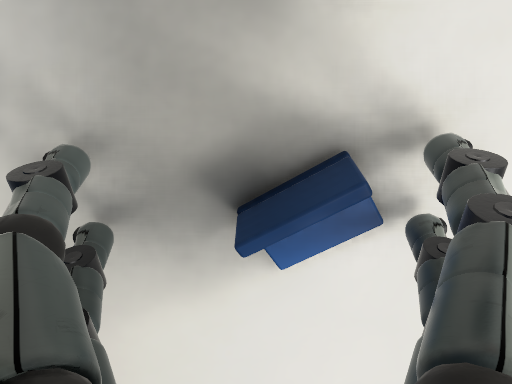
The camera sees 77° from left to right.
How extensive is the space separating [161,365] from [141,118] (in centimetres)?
17.7

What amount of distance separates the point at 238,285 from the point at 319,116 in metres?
0.107

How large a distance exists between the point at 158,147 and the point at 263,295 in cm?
10.6

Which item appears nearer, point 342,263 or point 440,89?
point 440,89

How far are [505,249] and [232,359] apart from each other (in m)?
0.202

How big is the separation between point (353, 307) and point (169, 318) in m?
0.115

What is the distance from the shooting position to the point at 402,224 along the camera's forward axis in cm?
16.6

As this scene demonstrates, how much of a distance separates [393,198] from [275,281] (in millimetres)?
80

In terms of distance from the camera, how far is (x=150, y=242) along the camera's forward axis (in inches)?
6.76

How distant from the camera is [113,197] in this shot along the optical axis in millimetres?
158

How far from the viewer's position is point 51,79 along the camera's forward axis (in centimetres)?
13.1

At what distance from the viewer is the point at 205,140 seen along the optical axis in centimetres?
14.4

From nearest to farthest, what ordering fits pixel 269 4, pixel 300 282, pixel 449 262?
1. pixel 449 262
2. pixel 269 4
3. pixel 300 282

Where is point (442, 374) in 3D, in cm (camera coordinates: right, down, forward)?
(2.5, 2.5, 4.3)

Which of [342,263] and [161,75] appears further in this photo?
[342,263]

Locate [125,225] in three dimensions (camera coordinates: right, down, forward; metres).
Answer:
(-0.068, 0.017, 0.166)

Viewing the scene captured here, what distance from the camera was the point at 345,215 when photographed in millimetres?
156

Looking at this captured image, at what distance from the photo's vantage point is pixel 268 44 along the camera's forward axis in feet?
0.408

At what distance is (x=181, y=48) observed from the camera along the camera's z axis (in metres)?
0.125

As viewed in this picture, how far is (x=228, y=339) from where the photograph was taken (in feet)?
0.692

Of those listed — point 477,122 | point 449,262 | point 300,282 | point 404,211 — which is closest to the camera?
point 449,262

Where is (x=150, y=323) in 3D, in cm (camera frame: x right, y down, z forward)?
(-6.7, 8.4, 20.3)
